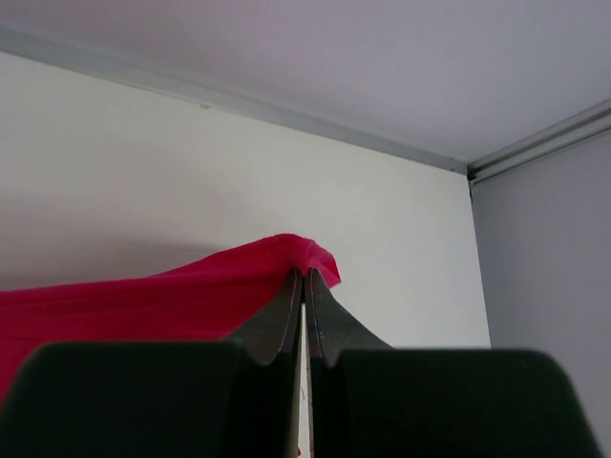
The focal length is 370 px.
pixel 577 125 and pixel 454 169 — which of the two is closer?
pixel 577 125

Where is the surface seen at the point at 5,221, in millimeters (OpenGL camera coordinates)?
(-242, 10, -296)

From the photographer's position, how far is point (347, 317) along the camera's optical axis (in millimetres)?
96

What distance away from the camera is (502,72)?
0.41 m

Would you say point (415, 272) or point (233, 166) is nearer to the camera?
point (233, 166)

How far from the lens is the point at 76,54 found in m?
0.36

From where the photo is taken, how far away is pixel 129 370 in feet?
0.10

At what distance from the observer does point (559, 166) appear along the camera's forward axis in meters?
0.52

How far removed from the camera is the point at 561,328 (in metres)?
0.49

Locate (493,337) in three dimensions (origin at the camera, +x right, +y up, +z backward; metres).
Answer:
(0.288, -0.159, -0.570)

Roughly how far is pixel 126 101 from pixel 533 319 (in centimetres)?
58.7

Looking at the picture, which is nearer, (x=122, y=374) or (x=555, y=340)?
(x=122, y=374)

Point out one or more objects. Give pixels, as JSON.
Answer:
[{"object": "cloth", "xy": [191, 290]}]

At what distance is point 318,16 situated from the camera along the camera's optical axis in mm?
338

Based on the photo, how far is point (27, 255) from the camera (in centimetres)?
29.7

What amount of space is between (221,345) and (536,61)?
19.10 inches

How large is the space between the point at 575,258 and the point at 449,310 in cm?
17.7

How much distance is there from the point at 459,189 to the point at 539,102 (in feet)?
0.60
